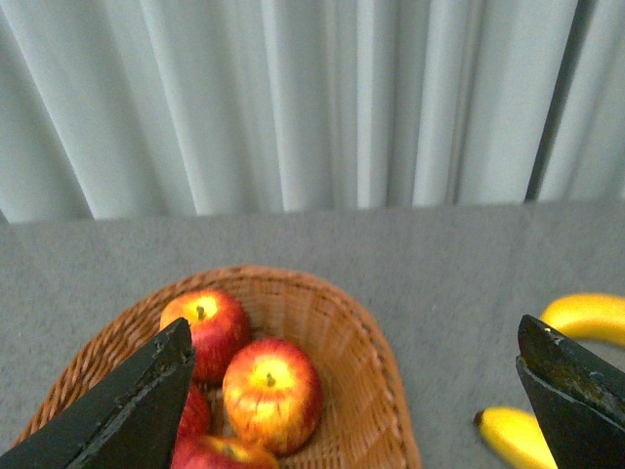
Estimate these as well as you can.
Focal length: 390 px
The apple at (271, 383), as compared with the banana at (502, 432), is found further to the left in the image.
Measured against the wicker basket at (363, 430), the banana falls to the right in the image.
